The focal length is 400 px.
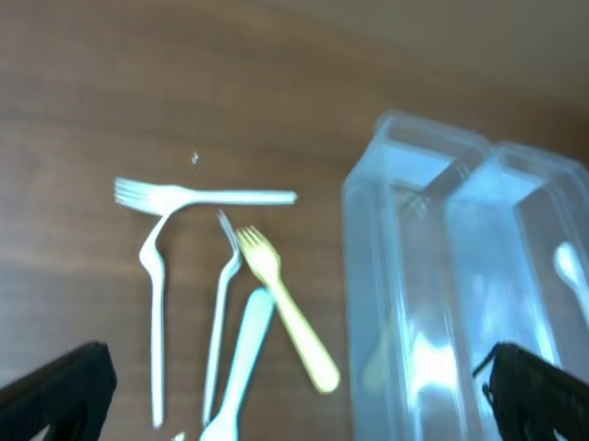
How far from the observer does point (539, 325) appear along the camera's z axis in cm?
43.7

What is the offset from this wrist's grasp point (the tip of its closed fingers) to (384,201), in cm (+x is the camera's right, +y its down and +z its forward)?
(7.3, -5.0, 23.2)

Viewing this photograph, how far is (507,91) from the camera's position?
63.9 cm

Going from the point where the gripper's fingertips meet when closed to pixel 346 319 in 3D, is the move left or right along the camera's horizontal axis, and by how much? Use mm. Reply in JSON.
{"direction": "right", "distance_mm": 46}

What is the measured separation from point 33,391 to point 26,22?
452mm

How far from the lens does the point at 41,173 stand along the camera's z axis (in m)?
0.33

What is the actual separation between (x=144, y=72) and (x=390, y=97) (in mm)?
307

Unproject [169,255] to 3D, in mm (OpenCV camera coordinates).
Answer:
(-105, 29, 338)

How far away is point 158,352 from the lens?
302 millimetres

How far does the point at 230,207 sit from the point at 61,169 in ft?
0.48

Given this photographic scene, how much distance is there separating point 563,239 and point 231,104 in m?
0.46

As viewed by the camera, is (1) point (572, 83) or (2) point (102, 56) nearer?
(2) point (102, 56)

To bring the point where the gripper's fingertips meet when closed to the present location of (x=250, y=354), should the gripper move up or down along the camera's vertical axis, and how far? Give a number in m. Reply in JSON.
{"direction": "down", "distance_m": 0.074}

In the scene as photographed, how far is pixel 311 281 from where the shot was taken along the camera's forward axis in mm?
371

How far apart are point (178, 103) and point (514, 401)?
0.40 metres

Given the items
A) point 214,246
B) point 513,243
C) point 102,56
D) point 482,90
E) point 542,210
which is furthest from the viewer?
point 482,90

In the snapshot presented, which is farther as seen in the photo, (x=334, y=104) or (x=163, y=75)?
(x=334, y=104)

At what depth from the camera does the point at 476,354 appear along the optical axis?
393 millimetres

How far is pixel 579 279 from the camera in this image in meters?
0.49

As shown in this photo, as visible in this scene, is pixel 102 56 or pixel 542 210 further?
pixel 542 210

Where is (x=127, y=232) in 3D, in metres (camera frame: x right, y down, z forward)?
(-0.140, 0.010, 0.335)

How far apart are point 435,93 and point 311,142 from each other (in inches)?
9.46

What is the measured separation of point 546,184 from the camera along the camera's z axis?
0.45 m

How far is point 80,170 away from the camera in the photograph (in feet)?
1.14

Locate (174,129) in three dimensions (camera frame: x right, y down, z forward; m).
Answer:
(-0.118, -0.090, 0.397)

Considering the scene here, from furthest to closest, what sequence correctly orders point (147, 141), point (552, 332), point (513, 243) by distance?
point (513, 243), point (552, 332), point (147, 141)

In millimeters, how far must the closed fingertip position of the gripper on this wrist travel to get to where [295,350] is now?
253
